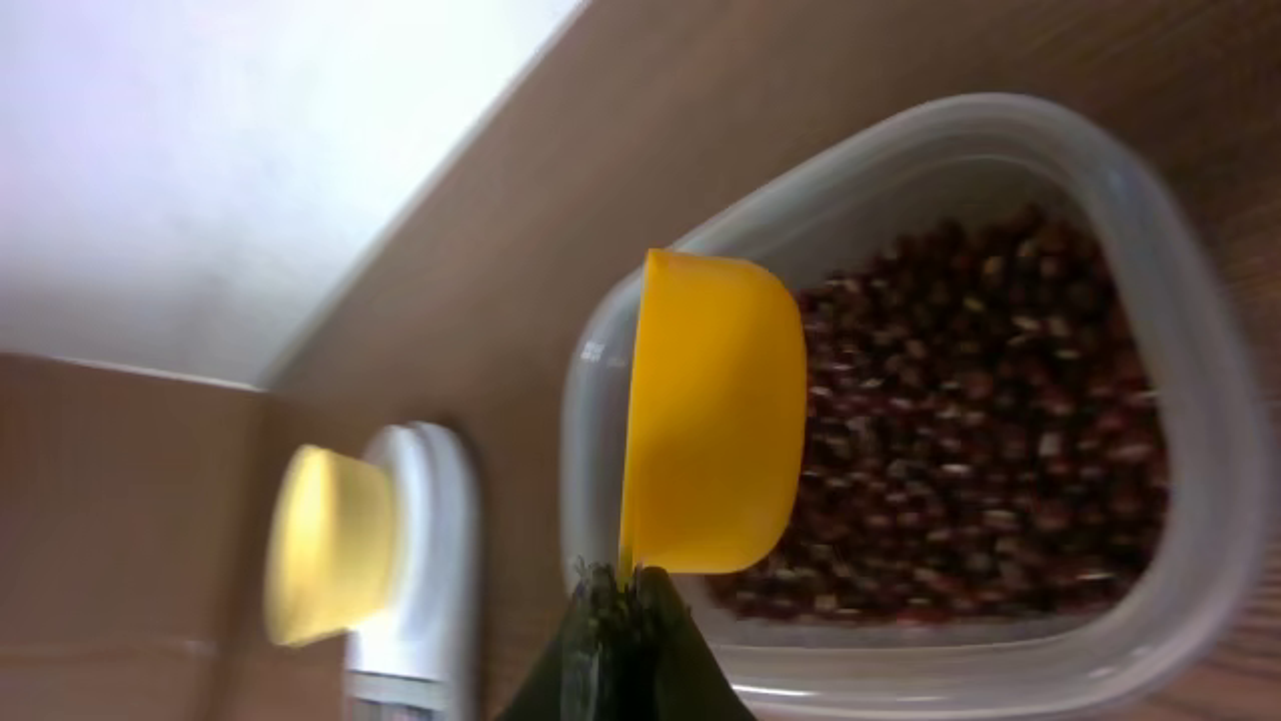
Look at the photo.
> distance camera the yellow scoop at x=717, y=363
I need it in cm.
10.9 centimeters
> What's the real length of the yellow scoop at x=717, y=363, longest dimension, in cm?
5.5 centimeters
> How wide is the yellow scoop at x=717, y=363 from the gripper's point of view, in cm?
3.0 centimeters
